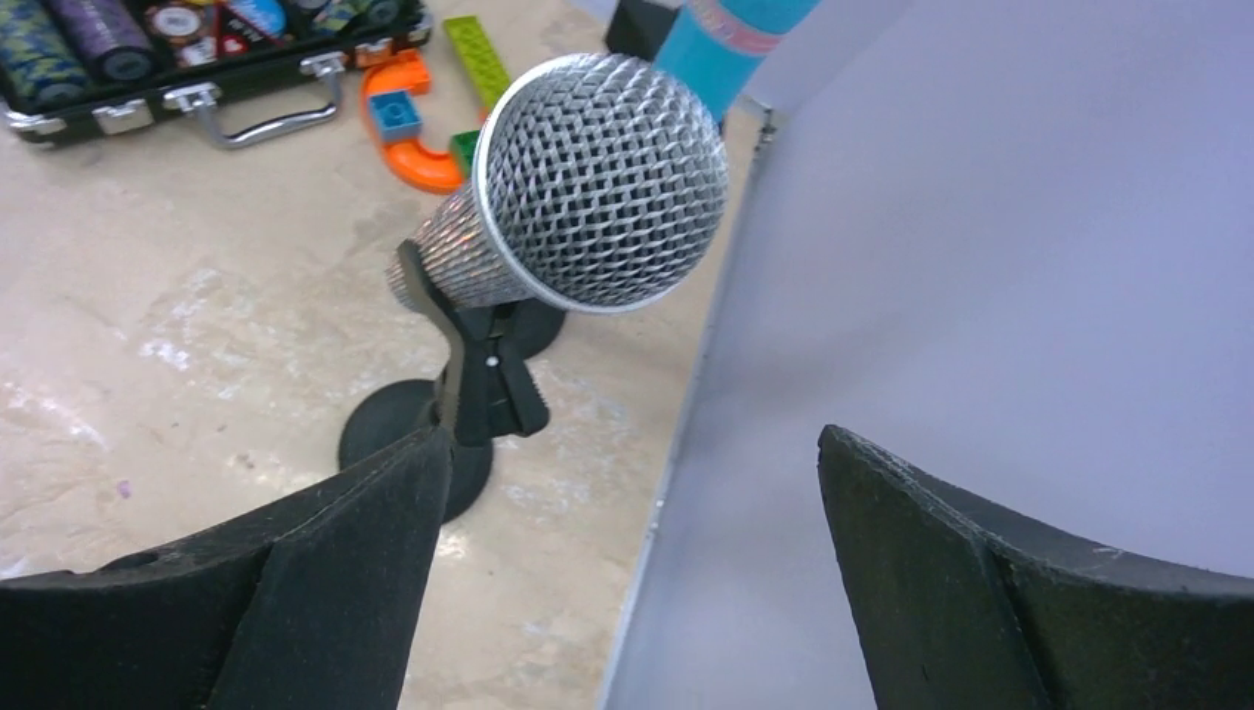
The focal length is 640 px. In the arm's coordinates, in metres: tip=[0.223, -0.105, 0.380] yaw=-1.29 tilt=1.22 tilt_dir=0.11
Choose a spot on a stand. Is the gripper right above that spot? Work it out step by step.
Stand: pixel (485, 403)
Going straight down, the gripper lands at: (425, 568)
Offset right in the picture ≈ -0.017 m, ignoring height (the point only appears right of the landing spot because of the viewpoint)
Offset up in the picture ≈ 0.042 m
Picture right, in the arm's axes = (cos(yaw), sin(yaw)) = (cos(-1.29), sin(-1.29)) = (0.277, -0.961)
Picture up, in the arm's axes = (-sin(yaw), cos(yaw)) = (0.961, 0.277)
Move = offset right * picture right + offset up * picture up = -0.017 * (0.277, -0.961) + 0.042 * (0.961, 0.277) = (0.036, 0.028) m
Target = tip + move = (0.223, -0.105) + (0.036, 0.028) = (0.259, -0.077) m
Distance to move = sqrt(0.036^2 + 0.028^2) = 0.046 m
Lined up (within 0.02 m)? 0.046 >= 0.02, so no
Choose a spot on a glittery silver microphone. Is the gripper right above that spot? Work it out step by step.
Glittery silver microphone: pixel (577, 225)
Going straight down, the gripper lands at: (425, 568)
Offset right in the picture ≈ -0.025 m, ignoring height (the point only appears right of the landing spot because of the viewpoint)
Offset up in the picture ≈ 0.042 m
Picture right, in the arm's axes = (cos(yaw), sin(yaw)) = (cos(-1.29), sin(-1.29)) = (0.277, -0.961)
Picture up, in the arm's axes = (-sin(yaw), cos(yaw)) = (0.961, 0.277)
Move = offset right * picture right + offset up * picture up = -0.025 * (0.277, -0.961) + 0.042 * (0.961, 0.277) = (0.033, 0.036) m
Target = tip + move = (0.223, -0.105) + (0.033, 0.036) = (0.256, -0.069) m
Distance to move = sqrt(0.033^2 + 0.036^2) = 0.049 m
Lined up (within 0.02 m)? 0.049 >= 0.02, so no
